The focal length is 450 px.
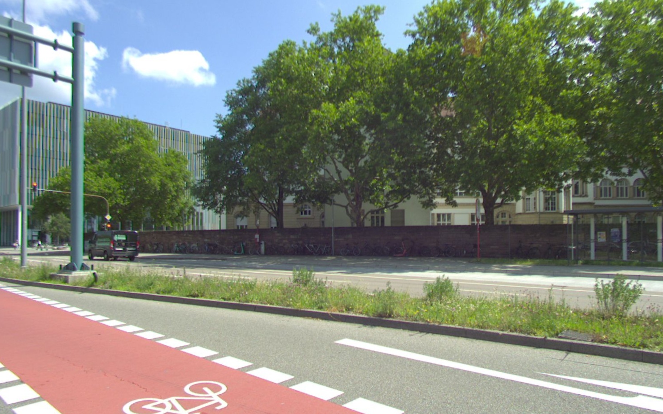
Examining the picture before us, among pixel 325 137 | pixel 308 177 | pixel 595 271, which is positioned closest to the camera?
pixel 595 271

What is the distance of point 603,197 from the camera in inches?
2386

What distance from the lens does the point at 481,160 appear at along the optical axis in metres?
25.7

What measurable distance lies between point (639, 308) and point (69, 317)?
9.33m

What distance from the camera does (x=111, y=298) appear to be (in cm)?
1055

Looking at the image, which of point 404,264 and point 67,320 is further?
point 404,264

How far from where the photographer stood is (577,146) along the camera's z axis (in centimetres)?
2212

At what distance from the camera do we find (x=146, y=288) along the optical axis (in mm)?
10706

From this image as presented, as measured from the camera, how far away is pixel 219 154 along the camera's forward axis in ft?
116

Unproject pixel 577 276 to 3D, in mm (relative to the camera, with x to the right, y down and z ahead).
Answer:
(9786, 2676, 17355)

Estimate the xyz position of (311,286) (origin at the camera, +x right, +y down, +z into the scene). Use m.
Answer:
(-0.45, 1.75, 10.07)

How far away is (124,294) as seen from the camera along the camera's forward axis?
10.5m

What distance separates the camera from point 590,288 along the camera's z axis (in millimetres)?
14165

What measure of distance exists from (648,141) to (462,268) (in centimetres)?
1486

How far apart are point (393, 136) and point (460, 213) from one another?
35.1 meters

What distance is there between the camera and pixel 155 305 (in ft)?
30.1

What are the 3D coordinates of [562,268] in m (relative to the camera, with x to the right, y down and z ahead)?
(10.34, 2.69, 19.60)

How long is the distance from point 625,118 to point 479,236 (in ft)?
30.2

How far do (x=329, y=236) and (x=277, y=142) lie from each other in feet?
27.7

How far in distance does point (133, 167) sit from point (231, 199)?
18660mm

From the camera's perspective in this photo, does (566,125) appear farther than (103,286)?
Yes

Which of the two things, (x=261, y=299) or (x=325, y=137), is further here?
(x=325, y=137)

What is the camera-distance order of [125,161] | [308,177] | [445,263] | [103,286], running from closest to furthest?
[103,286], [445,263], [308,177], [125,161]
